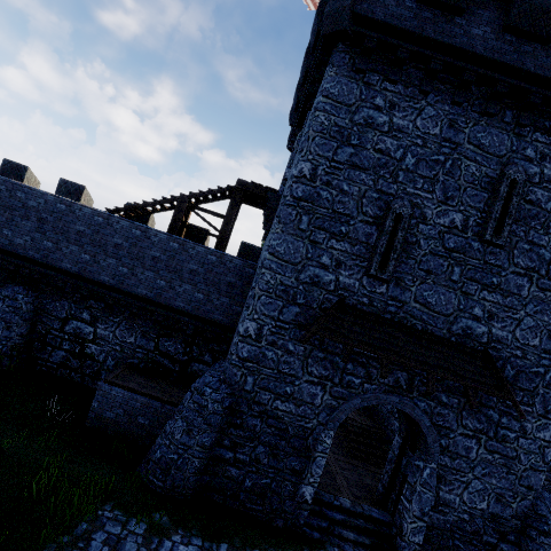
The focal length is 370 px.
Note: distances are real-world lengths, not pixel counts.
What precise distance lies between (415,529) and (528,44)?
46.3ft

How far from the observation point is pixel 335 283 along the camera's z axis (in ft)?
35.7

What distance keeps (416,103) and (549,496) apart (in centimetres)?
1222

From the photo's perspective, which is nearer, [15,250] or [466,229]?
[466,229]

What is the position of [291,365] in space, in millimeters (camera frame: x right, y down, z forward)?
(425, 2624, 10777)

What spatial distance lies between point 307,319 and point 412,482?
5824mm

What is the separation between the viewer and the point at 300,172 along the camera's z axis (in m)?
10.9

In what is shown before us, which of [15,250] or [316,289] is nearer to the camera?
[316,289]

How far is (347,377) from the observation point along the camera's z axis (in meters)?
10.9

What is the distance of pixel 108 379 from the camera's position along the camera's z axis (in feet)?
38.1

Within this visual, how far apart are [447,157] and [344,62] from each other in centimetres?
415

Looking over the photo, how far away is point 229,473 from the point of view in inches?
403

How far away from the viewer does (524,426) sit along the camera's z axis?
445 inches

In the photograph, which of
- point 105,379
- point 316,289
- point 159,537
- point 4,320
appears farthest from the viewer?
point 4,320

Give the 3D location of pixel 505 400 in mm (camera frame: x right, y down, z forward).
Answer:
(6628, 3614, 11257)

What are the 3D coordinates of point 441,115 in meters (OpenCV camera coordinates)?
(4.86, -4.75, 11.16)

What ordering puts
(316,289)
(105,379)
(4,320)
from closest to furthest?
(316,289) < (105,379) < (4,320)

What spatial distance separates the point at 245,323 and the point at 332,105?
22.7ft

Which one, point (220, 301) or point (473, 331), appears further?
point (220, 301)

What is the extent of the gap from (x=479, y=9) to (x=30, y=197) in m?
15.9

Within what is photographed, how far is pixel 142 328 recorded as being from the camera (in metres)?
13.9

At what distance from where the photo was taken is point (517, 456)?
11270mm

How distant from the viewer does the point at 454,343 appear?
36.4ft
